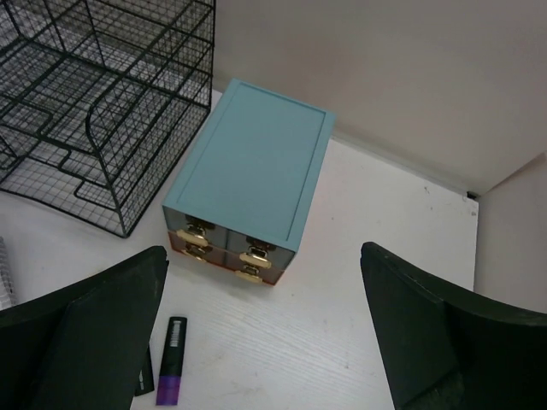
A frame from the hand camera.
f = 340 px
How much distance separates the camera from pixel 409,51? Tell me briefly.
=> Pixel 409,51 sits about 19.9in away.
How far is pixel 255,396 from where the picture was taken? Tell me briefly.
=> Maybe 17.0in.
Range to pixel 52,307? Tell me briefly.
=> Approximately 3.2in.
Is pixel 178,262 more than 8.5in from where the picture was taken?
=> Yes
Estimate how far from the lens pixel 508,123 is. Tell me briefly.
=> Maybe 21.2in.
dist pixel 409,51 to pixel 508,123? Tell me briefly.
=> That's roughly 8.0in.
